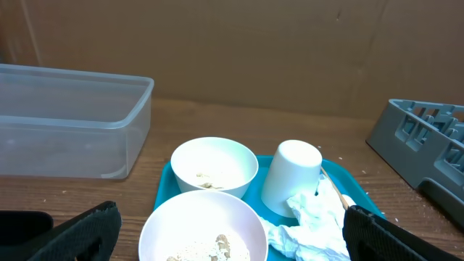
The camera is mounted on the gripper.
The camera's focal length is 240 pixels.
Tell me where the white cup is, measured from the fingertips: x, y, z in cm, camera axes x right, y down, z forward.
[7.4, 2.4, 19.1]
